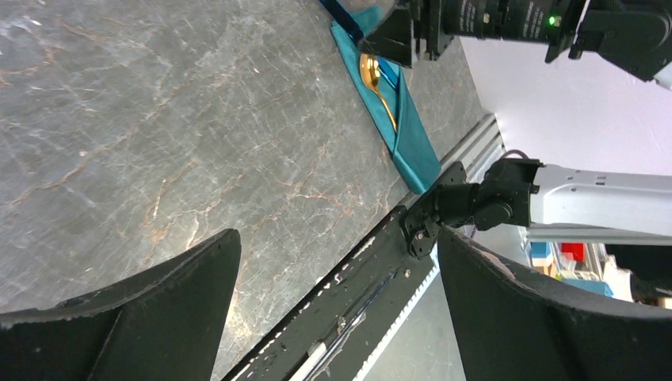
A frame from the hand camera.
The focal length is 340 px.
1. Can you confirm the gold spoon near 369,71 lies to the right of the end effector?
yep
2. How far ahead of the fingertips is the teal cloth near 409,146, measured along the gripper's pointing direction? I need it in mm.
around 273 mm
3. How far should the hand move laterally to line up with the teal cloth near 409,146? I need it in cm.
right by 10 cm
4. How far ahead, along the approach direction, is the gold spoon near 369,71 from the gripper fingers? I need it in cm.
around 31 cm
